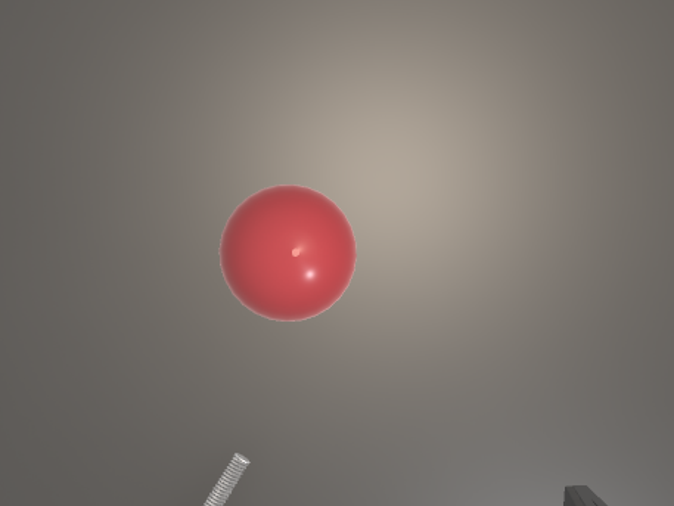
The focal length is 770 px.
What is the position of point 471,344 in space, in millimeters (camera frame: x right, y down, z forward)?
(48, 33, 273)

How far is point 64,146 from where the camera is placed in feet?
0.824

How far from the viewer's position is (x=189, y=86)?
0.846 feet

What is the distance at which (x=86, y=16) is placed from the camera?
0.829 ft

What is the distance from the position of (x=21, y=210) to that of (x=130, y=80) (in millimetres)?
55

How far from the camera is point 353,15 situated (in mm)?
267

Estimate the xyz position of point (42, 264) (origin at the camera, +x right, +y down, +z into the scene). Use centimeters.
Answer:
(-9.5, 0.4, 25.0)

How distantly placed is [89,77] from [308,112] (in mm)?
73

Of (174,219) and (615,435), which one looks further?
(615,435)

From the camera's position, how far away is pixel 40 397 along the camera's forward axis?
25.0 centimetres

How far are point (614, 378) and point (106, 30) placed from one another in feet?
0.707

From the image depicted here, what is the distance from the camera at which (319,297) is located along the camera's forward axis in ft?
0.747

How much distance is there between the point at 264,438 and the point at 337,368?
34mm

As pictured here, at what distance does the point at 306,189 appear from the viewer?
23.4cm

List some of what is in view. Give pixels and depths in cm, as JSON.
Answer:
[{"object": "bolt", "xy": [223, 489], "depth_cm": 24.9}, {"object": "ball", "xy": [288, 253], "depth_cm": 22.0}]

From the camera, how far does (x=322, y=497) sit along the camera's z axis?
0.264 metres
